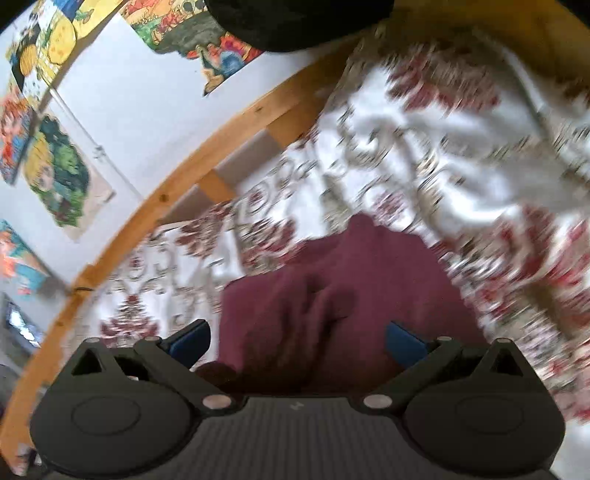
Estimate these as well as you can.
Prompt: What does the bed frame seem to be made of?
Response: It seems to be made of wood.

Prompt: Find the real distance, not the image one, between the white wall at x=140, y=126 and the point at x=64, y=237. Answer in centimeters.
Response: 45.3 cm.

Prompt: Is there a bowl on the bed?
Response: No, there isn't.

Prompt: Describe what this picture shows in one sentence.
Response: A black gripper with blue-tipped fingers faces a crumpled maroon cloth on a bed with shiny white and red patterned bedding, with colorful pictures on the wall behind.

Prompt: Tell me which of the white wall at x=140, y=126 and the point at x=338, y=232 is more distant from the lens.
Response: The white wall at x=140, y=126.

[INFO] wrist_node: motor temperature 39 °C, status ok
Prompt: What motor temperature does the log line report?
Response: The log line reports a motor temperature of 39 °C.

